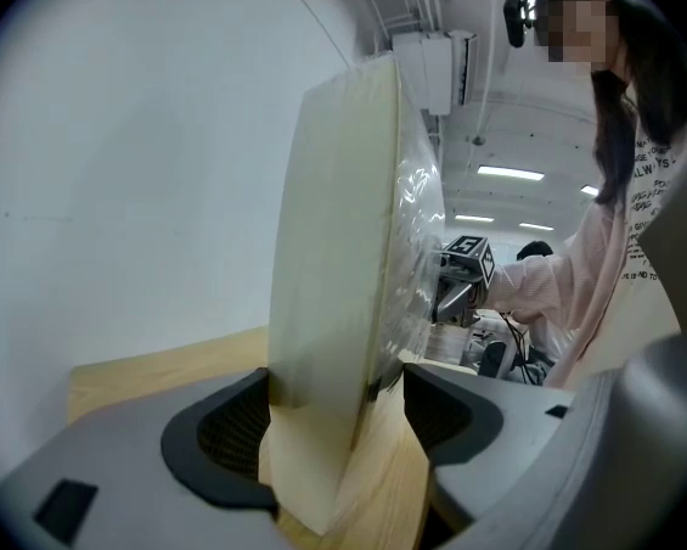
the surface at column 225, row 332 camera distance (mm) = 435
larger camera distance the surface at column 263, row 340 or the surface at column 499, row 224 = surface at column 499, row 224
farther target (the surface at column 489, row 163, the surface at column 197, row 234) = surface at column 489, row 163
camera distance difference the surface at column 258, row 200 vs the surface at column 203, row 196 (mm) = 142
